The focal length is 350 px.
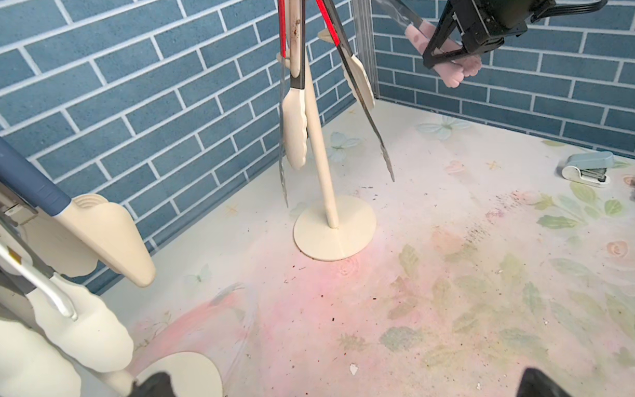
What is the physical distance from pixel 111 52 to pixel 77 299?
391 mm

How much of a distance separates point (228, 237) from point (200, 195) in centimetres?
13.7

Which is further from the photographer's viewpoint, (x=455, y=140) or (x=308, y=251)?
(x=455, y=140)

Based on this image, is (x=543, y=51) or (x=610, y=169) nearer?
(x=610, y=169)

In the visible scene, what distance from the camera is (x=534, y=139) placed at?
641mm

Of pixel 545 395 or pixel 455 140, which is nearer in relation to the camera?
pixel 545 395

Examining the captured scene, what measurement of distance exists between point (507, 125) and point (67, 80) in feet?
2.683

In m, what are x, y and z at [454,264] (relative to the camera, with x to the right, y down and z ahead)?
(0.196, 0.088, 0.487)

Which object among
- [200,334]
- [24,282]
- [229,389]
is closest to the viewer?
[24,282]

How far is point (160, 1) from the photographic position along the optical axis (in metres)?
0.535

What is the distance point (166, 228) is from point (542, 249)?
2.077ft

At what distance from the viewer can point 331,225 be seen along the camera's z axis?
1.900ft

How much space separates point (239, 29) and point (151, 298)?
450 mm

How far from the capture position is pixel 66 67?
49.0 cm

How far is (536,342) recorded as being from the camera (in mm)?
391

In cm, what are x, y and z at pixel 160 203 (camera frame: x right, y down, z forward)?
(-27.9, 0.5, 65.5)

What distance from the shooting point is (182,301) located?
0.544 m

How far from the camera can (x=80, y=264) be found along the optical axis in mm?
353

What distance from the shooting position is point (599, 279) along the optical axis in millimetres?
423

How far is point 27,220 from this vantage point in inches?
11.82

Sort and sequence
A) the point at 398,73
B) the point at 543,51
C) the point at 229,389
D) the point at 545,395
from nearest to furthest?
the point at 545,395, the point at 229,389, the point at 543,51, the point at 398,73

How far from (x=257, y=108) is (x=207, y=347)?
43.4cm

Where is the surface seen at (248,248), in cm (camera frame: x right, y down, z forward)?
(-11.0, 7.6, 59.1)
